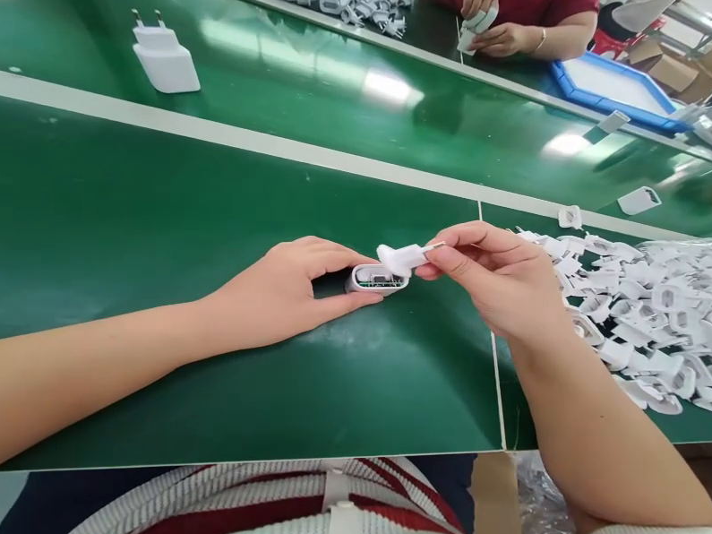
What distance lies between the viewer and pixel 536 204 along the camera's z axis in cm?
38.7

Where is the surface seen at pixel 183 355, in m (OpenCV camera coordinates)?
(-0.107, 0.073, 0.198)

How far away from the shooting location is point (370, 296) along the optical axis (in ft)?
0.804

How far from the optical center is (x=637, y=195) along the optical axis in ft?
1.379

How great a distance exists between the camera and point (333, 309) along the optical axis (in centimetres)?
22.5

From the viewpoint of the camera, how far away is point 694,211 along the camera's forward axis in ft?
4.473

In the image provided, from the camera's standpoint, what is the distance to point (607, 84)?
0.644 meters

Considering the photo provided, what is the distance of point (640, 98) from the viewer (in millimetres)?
668

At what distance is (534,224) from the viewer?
1.262 ft

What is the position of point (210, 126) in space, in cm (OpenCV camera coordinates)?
(-15.3, -19.9, 31.9)

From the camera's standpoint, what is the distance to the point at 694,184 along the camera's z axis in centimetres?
123.0

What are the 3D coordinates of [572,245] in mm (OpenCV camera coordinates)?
(284, -37, 337)
